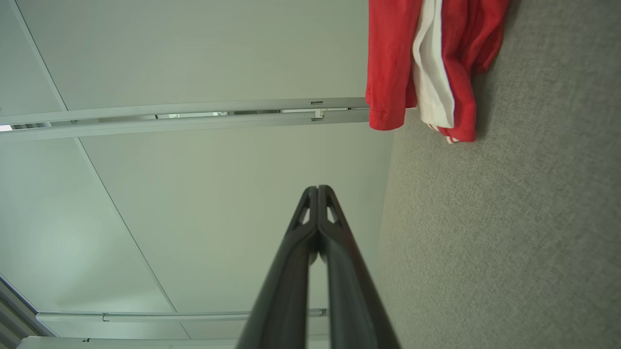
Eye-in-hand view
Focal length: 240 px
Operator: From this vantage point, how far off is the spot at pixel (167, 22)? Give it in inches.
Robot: Around 20.8 inches.
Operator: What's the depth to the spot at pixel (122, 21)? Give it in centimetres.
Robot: Around 51.4 centimetres.
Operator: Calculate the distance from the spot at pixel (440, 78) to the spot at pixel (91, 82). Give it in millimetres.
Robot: Around 771 millimetres.
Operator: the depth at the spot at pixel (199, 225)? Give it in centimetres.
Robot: Around 81.4 centimetres.
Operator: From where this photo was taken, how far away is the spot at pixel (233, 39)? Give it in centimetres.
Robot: Around 56.0 centimetres.
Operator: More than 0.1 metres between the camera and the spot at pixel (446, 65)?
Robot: Yes.
